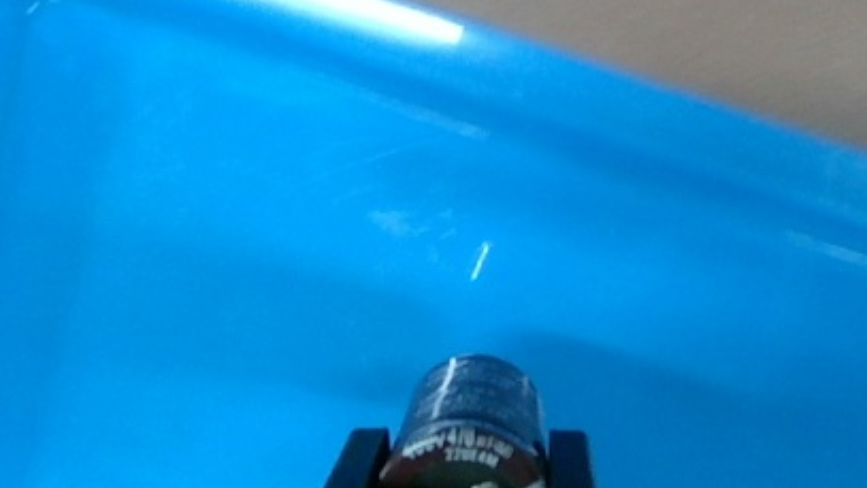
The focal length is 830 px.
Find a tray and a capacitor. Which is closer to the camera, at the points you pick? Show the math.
Tray: pixel (237, 212), depth ≈ 21.1 cm
Capacitor: pixel (463, 472), depth ≈ 13.4 cm
Comparison: 13.4 < 21.1
Closer: capacitor
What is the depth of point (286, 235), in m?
0.212
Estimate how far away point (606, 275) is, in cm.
21.1
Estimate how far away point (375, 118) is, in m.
0.206
